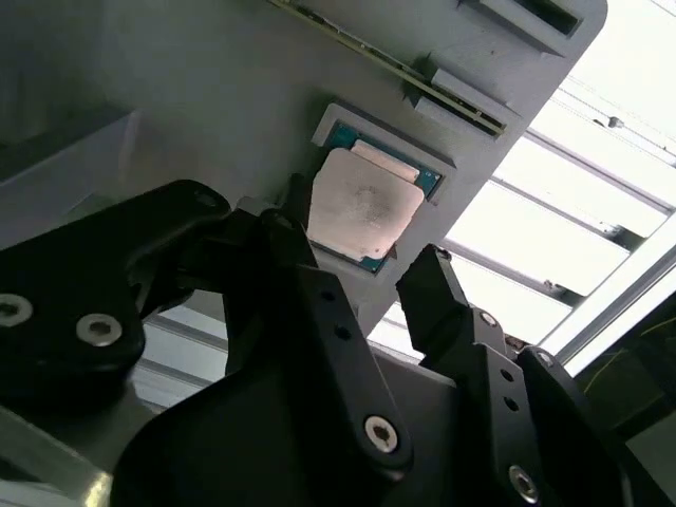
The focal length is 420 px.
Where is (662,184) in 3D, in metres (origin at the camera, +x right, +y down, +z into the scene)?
(0.146, -0.030, 0.184)

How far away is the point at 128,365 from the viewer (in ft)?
0.199

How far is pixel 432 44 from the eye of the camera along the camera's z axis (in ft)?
0.500

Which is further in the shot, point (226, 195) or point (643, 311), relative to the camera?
point (643, 311)

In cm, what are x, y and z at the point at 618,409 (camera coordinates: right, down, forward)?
(100.9, 56.5, 147.8)

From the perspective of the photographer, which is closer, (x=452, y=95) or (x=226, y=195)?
(x=452, y=95)

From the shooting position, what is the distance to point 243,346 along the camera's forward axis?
0.096 m

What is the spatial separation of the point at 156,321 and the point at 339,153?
153 mm

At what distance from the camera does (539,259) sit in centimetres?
20.6

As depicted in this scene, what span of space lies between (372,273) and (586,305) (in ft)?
0.395

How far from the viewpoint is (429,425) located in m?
0.076

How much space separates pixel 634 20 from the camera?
0.152m

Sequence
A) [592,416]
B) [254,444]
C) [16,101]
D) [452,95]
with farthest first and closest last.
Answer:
[16,101] → [452,95] → [592,416] → [254,444]

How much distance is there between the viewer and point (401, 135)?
0.542 feet

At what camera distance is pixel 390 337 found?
23.8 cm

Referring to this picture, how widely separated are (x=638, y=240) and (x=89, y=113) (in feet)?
0.815

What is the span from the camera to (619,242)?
0.660 feet

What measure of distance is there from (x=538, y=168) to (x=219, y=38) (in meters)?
0.142

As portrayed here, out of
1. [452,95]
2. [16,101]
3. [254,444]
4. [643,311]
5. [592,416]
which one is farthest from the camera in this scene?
[643,311]

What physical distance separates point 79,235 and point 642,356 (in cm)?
154.8

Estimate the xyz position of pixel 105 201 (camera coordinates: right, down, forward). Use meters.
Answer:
(-0.107, -0.023, 0.192)

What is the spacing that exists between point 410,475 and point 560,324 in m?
0.198

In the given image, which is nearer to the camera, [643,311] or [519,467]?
[519,467]
